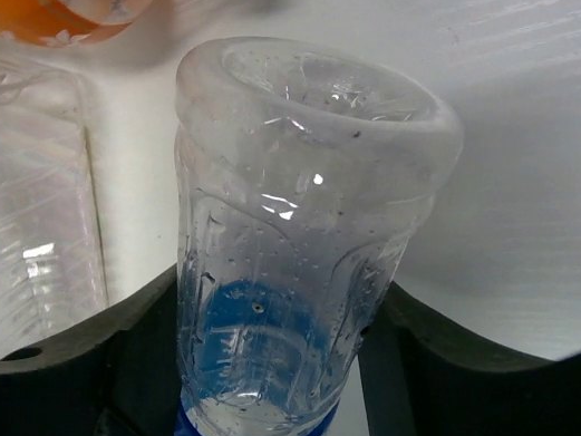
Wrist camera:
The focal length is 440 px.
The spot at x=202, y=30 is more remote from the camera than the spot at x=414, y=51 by 2.4 cm.
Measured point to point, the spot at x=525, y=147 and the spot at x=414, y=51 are 4.3 cm apart.
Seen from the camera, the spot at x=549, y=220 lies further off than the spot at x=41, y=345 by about 5.1 cm.
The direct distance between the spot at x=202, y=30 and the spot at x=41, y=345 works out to 11.4 cm.
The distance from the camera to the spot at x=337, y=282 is 11.2 cm.
